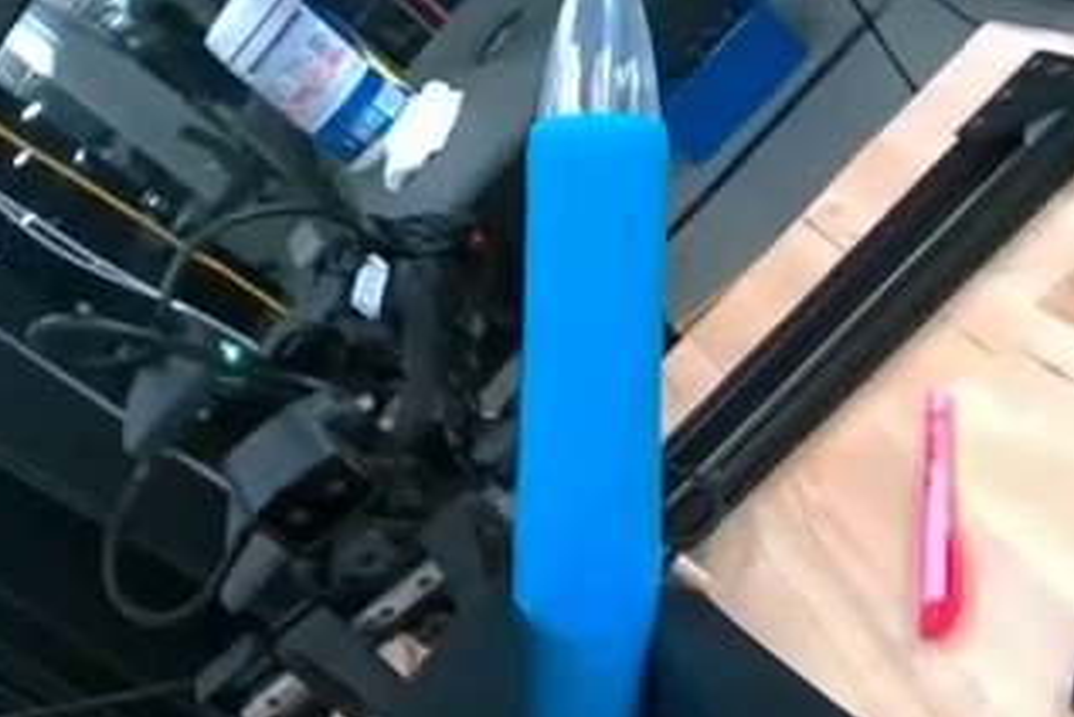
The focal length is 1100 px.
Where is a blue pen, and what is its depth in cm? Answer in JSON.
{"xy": [596, 168], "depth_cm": 9.3}
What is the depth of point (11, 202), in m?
3.289
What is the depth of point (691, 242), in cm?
285.8
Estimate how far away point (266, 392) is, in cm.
48.0
